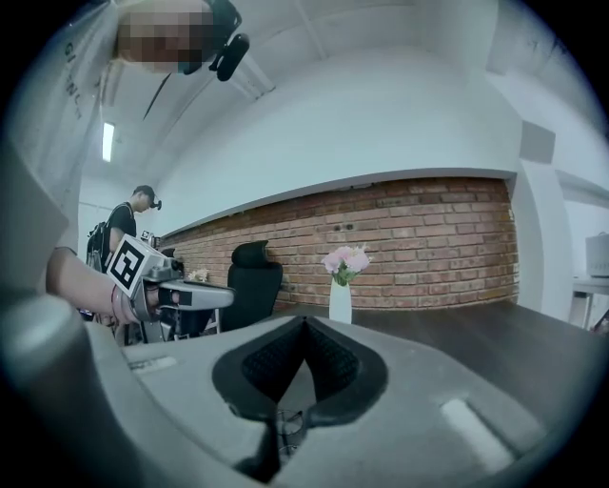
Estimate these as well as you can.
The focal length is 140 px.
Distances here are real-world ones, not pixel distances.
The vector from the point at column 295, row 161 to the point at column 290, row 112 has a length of 552 millimeters.
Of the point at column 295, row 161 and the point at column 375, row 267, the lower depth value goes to the point at column 375, row 267.
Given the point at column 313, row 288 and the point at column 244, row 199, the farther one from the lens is the point at column 244, row 199.
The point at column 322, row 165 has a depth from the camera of 773 millimeters.
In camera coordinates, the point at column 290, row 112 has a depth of 933 millimeters.
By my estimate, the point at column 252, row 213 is 1129 millimeters from the camera.
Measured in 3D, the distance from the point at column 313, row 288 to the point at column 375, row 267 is 381 millimeters.
